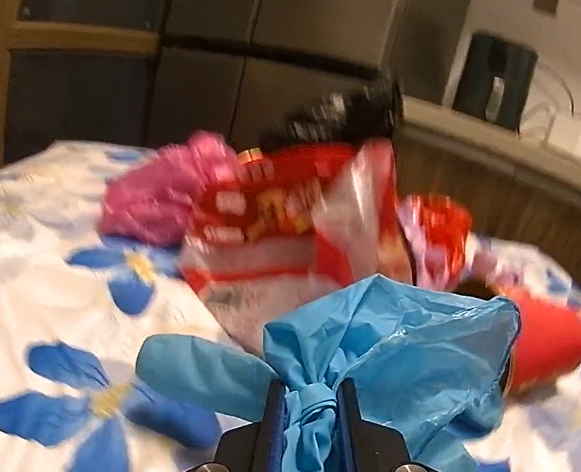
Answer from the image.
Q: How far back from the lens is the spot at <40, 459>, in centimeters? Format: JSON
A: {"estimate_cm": 12.1}
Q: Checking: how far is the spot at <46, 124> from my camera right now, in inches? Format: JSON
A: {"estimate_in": 41.4}
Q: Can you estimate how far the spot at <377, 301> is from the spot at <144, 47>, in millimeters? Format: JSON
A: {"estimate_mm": 1331}
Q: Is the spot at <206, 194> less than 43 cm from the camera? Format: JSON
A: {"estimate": true}
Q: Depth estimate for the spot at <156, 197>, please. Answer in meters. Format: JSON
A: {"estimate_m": 0.294}
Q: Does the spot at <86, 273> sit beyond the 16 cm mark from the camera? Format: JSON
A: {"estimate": true}
